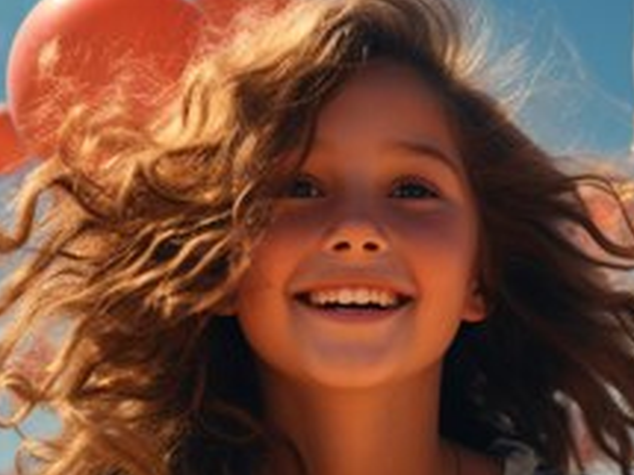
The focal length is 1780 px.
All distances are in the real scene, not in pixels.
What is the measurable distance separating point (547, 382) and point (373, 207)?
0.46m

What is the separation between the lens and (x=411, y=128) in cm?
224

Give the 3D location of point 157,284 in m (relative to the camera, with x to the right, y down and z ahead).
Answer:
(-0.20, 0.06, 2.29)

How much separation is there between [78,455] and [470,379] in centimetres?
56

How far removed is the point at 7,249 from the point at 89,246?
0.40 ft

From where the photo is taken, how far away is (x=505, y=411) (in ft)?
8.07

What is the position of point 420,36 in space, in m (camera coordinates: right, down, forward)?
(0.14, -0.27, 2.39)

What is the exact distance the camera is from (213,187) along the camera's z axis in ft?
7.34

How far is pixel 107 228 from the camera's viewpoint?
2.39 meters

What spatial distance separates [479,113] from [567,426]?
447mm

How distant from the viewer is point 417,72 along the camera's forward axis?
2.34 metres

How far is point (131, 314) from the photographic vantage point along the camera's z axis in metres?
2.33

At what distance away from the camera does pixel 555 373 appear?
96.5 inches

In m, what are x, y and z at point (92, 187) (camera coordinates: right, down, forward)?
(-0.30, -0.07, 2.40)

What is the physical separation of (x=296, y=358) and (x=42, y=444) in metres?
0.42

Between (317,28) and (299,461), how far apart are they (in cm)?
56

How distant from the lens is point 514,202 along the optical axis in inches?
95.8

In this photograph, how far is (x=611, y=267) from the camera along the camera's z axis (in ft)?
8.10
